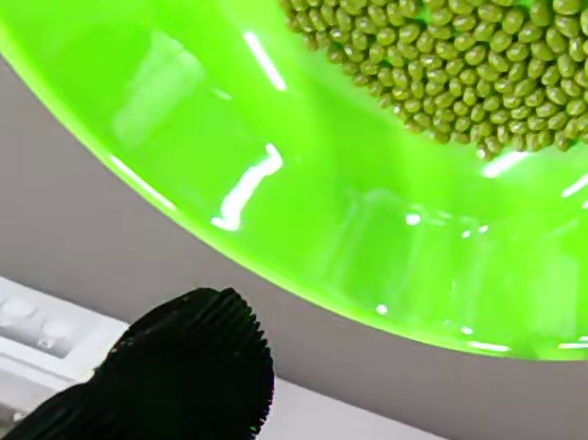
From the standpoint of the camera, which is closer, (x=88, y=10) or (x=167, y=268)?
(x=88, y=10)

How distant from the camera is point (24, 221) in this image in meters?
0.445

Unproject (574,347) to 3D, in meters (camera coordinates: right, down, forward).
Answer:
(0.071, 0.032, 0.158)

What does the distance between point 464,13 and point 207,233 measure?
8.9cm

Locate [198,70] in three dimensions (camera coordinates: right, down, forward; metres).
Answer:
(-0.023, -0.038, 0.191)

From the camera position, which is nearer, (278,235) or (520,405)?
(278,235)

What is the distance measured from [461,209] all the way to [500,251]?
0.057ft

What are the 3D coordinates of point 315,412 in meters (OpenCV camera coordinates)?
(0.015, 0.134, 0.454)

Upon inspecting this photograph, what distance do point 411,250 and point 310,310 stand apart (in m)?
0.168

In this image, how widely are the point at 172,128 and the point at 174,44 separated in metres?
0.021

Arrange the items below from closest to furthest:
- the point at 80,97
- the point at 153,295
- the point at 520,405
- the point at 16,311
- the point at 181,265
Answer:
the point at 80,97, the point at 520,405, the point at 181,265, the point at 153,295, the point at 16,311

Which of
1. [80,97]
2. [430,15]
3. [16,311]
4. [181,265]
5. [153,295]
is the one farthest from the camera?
[16,311]

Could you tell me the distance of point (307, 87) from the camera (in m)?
0.194

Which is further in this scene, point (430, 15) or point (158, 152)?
point (158, 152)

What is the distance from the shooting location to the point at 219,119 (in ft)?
0.643

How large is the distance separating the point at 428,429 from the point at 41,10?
1.159 ft

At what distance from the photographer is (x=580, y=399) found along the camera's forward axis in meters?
0.296

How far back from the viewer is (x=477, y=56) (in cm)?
15.9

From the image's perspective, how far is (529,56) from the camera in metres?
0.153

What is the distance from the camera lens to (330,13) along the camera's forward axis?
173 mm

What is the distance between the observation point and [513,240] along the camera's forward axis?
184mm

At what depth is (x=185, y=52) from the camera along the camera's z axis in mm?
188

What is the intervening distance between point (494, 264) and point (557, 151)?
3.7 cm
